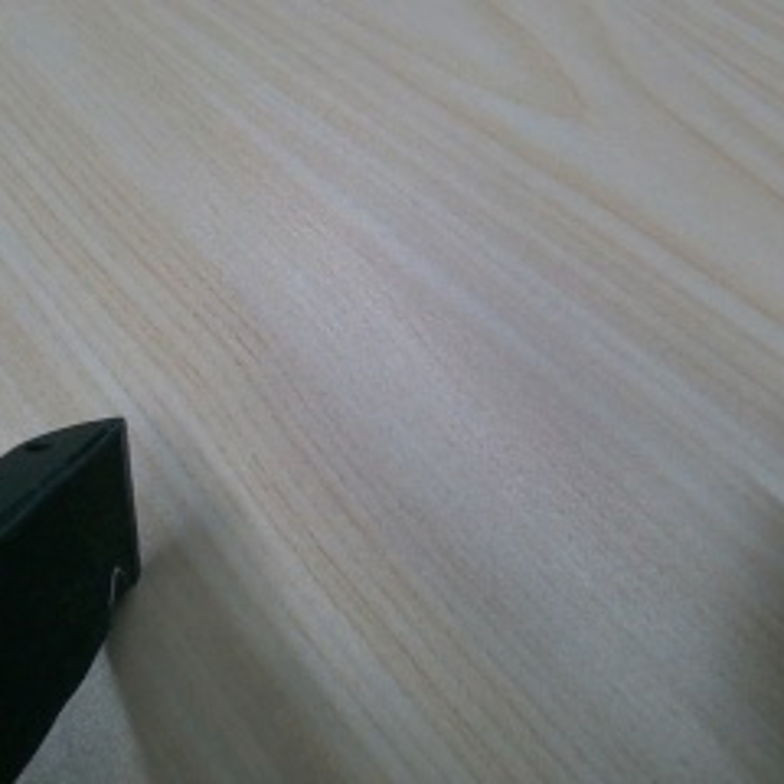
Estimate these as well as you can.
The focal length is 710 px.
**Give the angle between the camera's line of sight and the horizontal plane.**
63 degrees.

